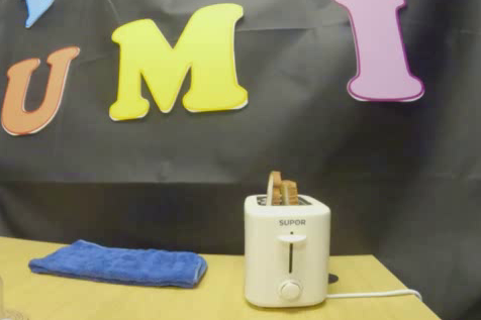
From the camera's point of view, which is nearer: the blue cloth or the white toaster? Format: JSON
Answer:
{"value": "white toaster"}
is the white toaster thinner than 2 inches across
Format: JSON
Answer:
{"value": false}
